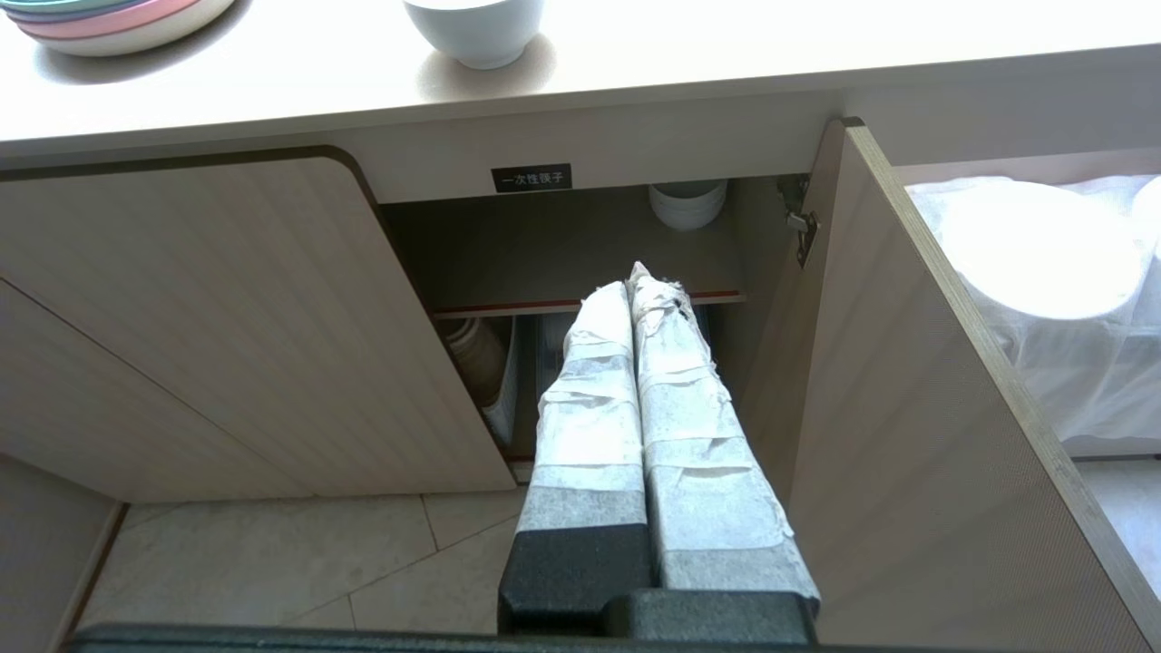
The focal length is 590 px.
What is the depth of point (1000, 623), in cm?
32.9
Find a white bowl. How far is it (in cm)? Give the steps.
Position in the image: (482, 30)
Opposite edges: (423, 34), (535, 34)
Apparent size = 535 - 423 = 112 px
True size ≈ 7.8 cm
Depth = focal length * true size / apparent size = 590 * 7.8 / 112 = 41.1 cm
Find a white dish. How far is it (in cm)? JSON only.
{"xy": [127, 42], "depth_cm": 46.9}
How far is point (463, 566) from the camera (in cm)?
112.3
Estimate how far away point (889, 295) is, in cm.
40.0
